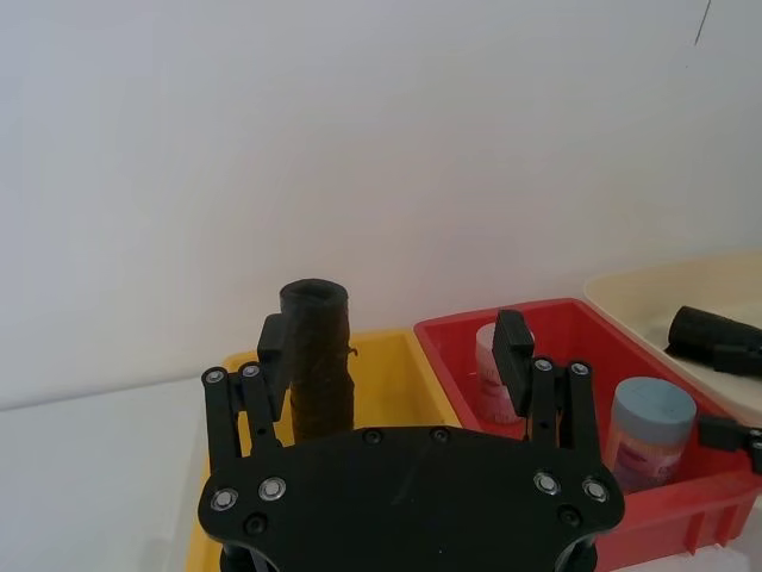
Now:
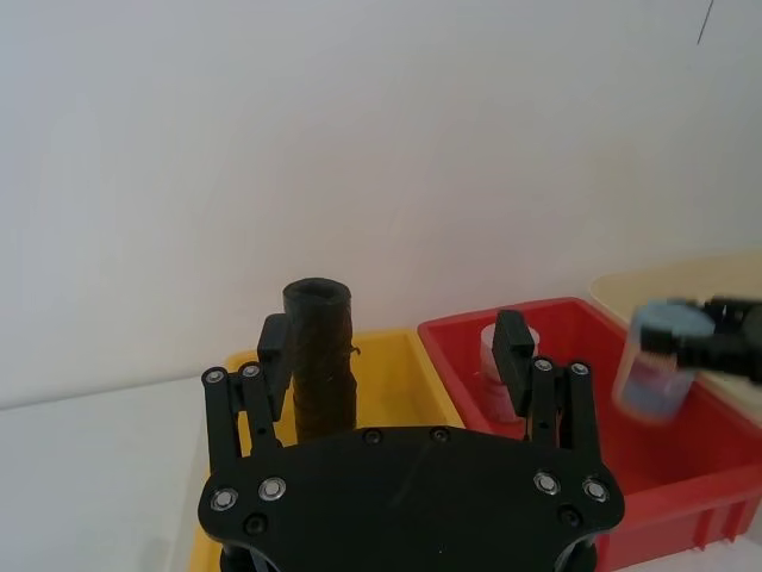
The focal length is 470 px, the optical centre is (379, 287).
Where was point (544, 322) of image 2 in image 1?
[541, 322]
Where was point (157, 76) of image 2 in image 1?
[154, 76]
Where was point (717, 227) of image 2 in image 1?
[713, 227]
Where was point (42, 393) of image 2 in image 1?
[39, 393]
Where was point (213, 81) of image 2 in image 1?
[210, 81]
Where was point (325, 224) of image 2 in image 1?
[322, 225]
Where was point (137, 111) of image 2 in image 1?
[133, 111]
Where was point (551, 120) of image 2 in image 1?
[549, 121]
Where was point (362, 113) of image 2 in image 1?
[360, 114]
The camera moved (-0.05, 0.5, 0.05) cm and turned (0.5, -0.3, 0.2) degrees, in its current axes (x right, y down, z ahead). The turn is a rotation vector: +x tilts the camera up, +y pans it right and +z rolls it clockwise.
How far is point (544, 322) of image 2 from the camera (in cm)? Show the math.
In image 1: (541, 322)
Lens distortion: small
With the camera's turn undone = (541, 322) rotated by (-0.5, 0.3, -0.2) degrees = (544, 326)
Shift in y = 326 - 322 = 4 px, too small to triangulate
Estimated depth ≈ 50.8 cm
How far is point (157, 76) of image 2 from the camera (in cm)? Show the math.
In image 1: (154, 76)
Lens distortion: small
With the camera's turn undone = (154, 76) rotated by (-0.5, 0.3, -0.2) degrees = (157, 82)
Shift in y = 82 - 76 = 6 px, too small to triangulate
Estimated depth ≈ 40.0 cm
